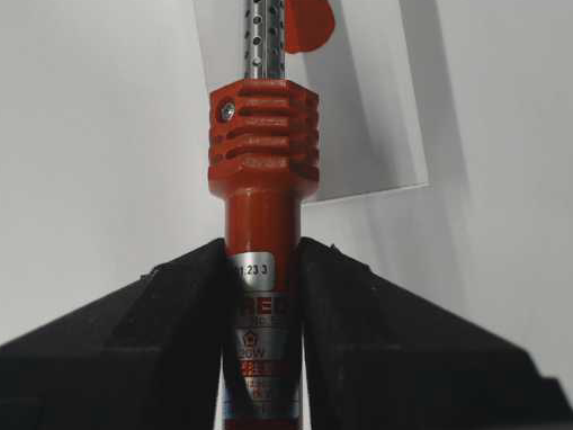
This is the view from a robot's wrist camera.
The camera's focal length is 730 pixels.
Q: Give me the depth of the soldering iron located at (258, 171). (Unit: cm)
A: Around 15.1 cm
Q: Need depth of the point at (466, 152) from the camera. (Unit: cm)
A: Around 20.9 cm
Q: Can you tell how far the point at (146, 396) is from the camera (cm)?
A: Around 7.4 cm
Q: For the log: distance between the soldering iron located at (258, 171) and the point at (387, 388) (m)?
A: Around 0.082 m
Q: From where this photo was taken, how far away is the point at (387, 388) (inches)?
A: Around 3.0 in
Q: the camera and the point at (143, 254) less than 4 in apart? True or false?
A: False
